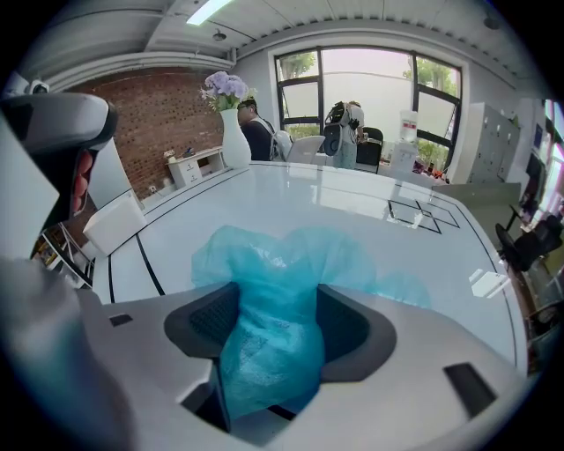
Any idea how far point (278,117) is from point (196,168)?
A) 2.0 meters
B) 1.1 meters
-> A
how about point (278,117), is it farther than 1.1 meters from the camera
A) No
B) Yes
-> B
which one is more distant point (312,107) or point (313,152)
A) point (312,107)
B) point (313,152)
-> A
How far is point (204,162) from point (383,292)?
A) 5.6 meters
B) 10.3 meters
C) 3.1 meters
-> C
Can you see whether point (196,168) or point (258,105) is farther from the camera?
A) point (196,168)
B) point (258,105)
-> B
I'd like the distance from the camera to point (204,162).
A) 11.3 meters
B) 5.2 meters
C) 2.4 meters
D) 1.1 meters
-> C
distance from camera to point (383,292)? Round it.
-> 0.1 meters
